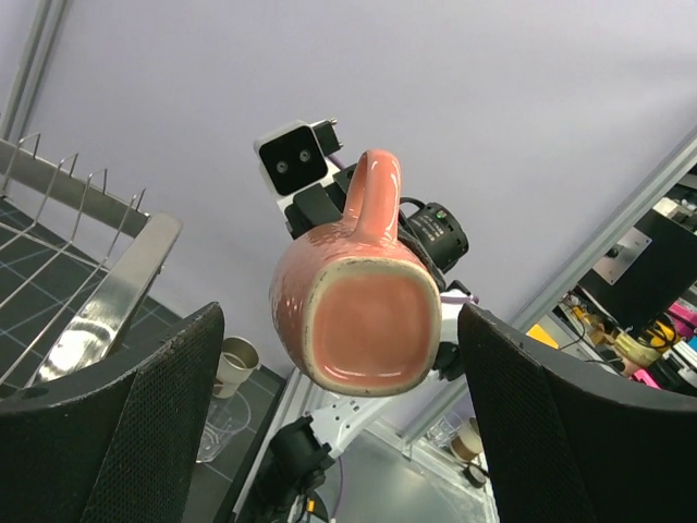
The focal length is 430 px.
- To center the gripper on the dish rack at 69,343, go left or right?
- Pretty sure it's left.
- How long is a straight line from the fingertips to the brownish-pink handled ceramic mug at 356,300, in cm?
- Approximately 2.3 centimetres.
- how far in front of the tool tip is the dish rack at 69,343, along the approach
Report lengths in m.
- That'd be 0.012 metres.
